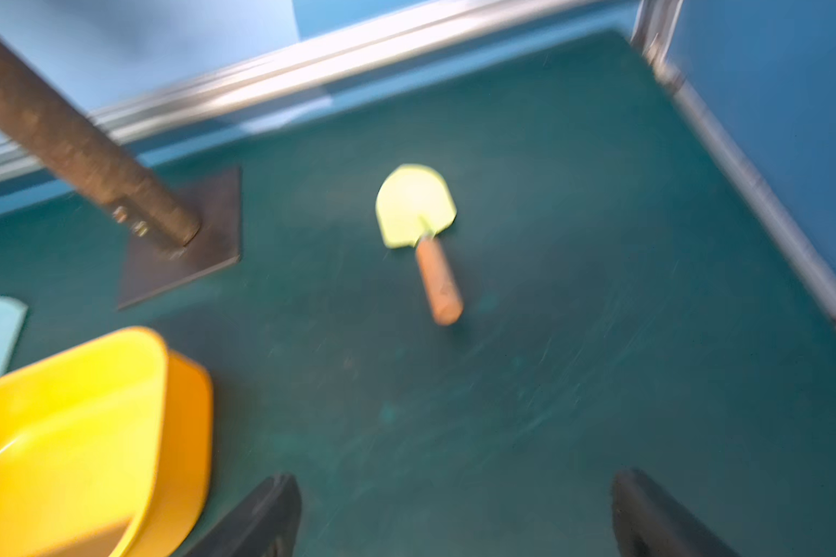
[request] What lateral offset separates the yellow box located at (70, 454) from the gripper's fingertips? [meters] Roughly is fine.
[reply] 0.33 m to the left
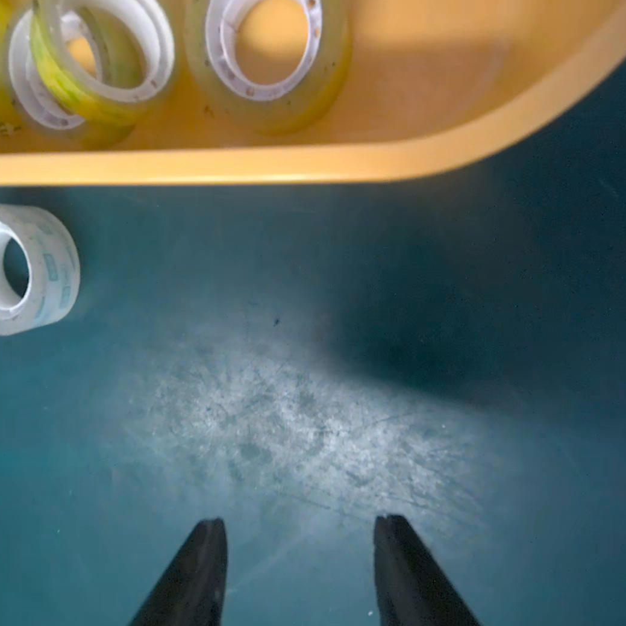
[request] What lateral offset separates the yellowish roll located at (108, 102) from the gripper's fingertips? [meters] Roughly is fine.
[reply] 0.06 m to the left
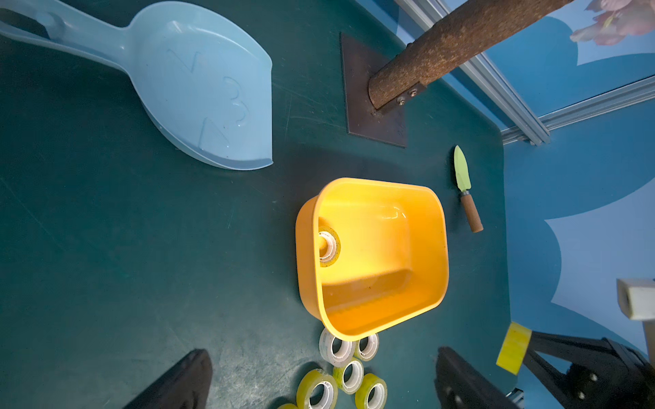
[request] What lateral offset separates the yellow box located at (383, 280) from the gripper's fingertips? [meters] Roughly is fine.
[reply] 0.09 m to the right
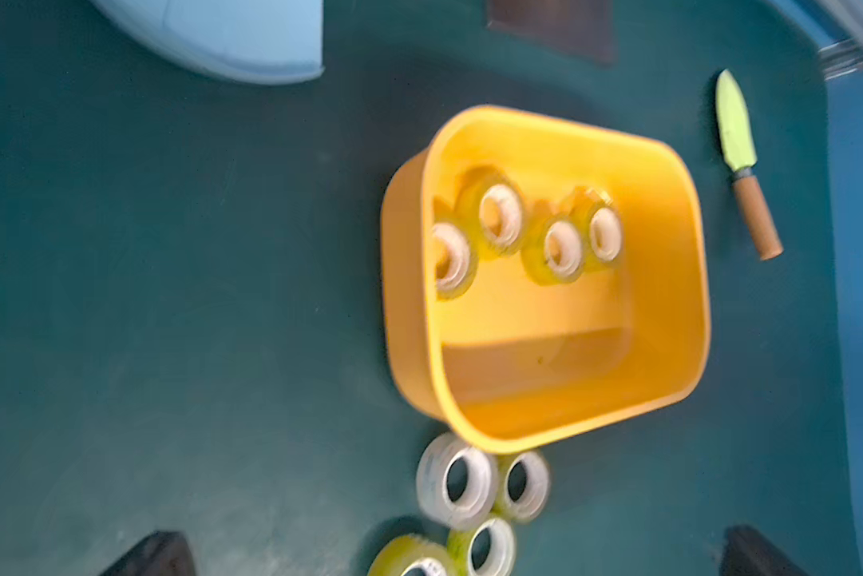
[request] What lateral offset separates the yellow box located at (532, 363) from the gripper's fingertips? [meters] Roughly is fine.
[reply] 0.05 m to the right
